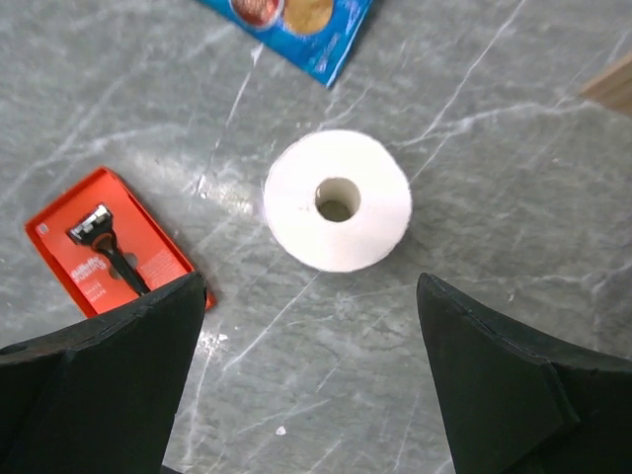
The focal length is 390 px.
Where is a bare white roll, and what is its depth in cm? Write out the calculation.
Position in the image: (343, 167)
Endpoints: (296, 143), (378, 260)
Apparent size = sqrt((378 - 296)^2 + (260 - 143)^2) = 143 px
Physical size ≈ 10.8 cm
Depth = focal length * physical size / apparent size = 390 * 10.8 / 143 = 29.5 cm
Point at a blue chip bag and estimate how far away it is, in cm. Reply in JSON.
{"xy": [310, 32], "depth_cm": 39.0}
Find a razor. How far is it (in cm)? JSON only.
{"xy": [93, 232], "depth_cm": 37.2}
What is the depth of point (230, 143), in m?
0.399
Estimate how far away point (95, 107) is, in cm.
39.9
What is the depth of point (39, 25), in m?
0.406
